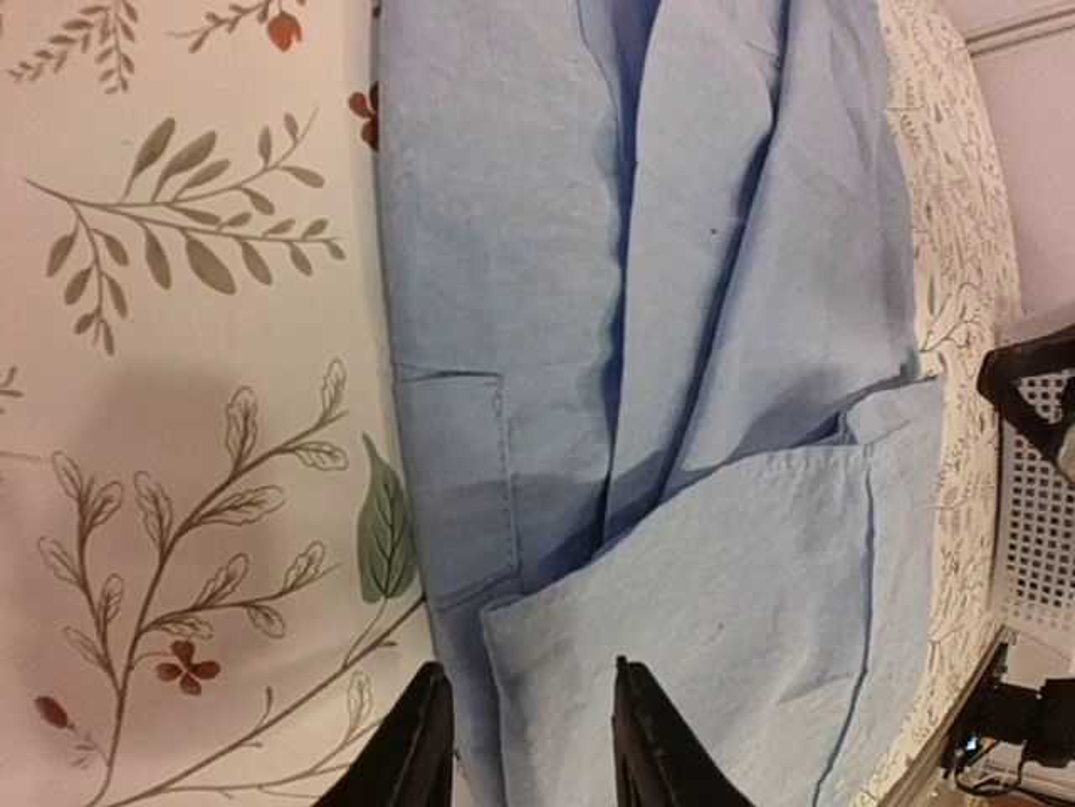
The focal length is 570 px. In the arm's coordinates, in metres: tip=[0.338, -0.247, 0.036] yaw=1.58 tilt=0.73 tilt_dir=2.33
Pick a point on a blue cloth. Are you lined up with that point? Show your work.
Blue cloth: at (706, 337)
Going straight down, the gripper lands at: (488, 653)
Gap right in the image ~ 0.071 m
Gap up in the image ~ 0.068 m
Image right, in the arm's axes = (cos(yaw), sin(yaw)) = (cos(1.58), sin(1.58)) = (-0.009, 1.000)
Image up, in the arm's axes = (-sin(yaw), cos(yaw)) = (-1.000, -0.009)
Move = gap right * image right + gap up * image up = 0.071 * (-0.009, 1.000) + 0.068 * (-1.000, -0.009) = (-0.069, 0.070) m
New position = tip + move = (0.338, -0.247) + (-0.069, 0.070) = (0.269, -0.177) m
Distance to move = sqrt((-0.069)**2 + 0.070**2) = 0.098 m
Lined up (within 0.02 m)? 0.098 >= 0.02, so no
